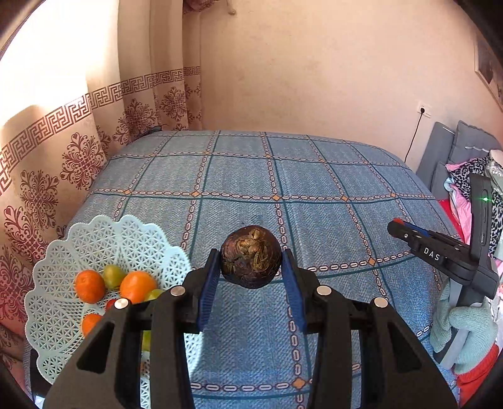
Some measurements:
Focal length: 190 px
If someone said the dark wrinkled fruit at (x=250, y=253) is nearer the camera than the small green fruit at (x=114, y=274), would they be wrong or right?
Answer: right
If a vertical crop line were drawn between the dark wrinkled fruit at (x=250, y=253) and the small green fruit at (x=114, y=274), which side, left or right, should you keep to retain the small green fruit at (x=114, y=274)?
Answer: left
If you packed items into a bag while scanning the picture left to right, would the small green fruit at (x=114, y=274) go in after the dark wrinkled fruit at (x=250, y=253)?
Answer: no
